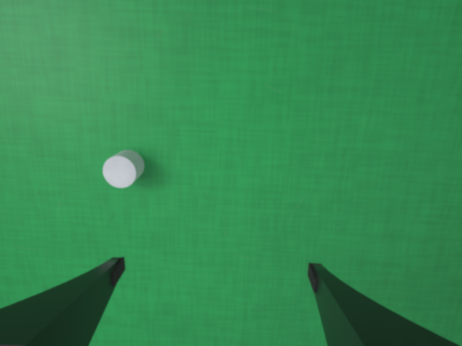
[request] my fingertips and the spot at x=93, y=219: how far apart?
1) 1404 mm
2) 178 mm
3) 706 mm
4) 355 mm
[reply] 2
[request] My fingers vs the spot at x=420, y=135: how far apart, left to right?
1) right by 159 mm
2) left by 159 mm
[reply] 1
[request] What's the left-right and up-down distance between where the gripper is pointing and the cylinder at x=123, y=169?
1) left by 80 mm and down by 21 mm
2) right by 80 mm and up by 21 mm
3) right by 80 mm and down by 21 mm
4) left by 80 mm and up by 21 mm
[reply] 4
[request] Is the gripper to the left of the spot at x=40, y=244 in the image?
1) No
2) Yes
[reply] 1
[request] Would the jaws have to travel up or down in the wrist-cam image to be aimed directly at the spot at x=420, y=135?
1) up
2) down
[reply] 1
